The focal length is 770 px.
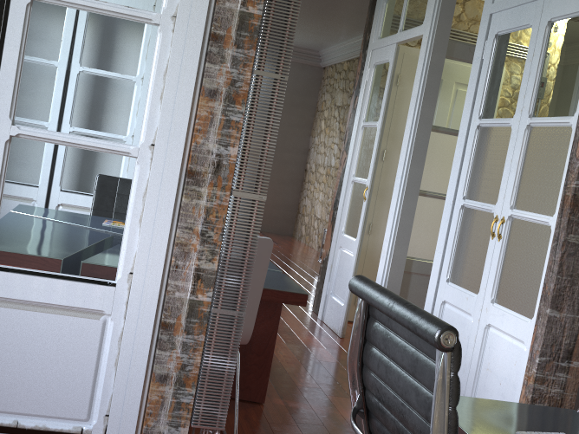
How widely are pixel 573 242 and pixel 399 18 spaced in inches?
128

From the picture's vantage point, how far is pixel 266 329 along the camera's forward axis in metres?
3.81

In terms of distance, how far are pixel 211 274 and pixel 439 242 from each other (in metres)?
2.06

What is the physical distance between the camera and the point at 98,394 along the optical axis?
2536mm

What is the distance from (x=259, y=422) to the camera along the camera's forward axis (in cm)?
358

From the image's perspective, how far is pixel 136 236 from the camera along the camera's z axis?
2.49 m

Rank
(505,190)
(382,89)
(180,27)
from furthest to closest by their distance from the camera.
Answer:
(382,89) > (505,190) > (180,27)

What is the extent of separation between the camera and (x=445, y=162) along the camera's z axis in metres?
5.14

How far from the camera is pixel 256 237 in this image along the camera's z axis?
2534 mm

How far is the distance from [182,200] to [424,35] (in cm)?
299

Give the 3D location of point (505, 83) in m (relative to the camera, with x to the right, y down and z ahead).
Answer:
(1.09, -0.67, 3.90)

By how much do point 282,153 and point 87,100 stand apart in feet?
33.0

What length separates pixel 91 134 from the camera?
244 cm

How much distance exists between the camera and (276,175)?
12457mm

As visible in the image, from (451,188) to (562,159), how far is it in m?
0.99

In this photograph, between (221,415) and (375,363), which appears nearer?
(375,363)

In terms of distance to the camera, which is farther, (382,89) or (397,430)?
(382,89)

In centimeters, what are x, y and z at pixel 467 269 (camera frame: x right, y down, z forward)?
(91, 27, 397)

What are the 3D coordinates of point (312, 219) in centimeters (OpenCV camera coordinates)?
(34, 4, 1159)

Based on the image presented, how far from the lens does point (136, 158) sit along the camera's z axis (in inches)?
97.6

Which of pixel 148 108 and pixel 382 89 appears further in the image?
pixel 382 89

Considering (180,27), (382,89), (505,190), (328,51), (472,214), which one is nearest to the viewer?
(180,27)

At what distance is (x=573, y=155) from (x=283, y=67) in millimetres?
1075
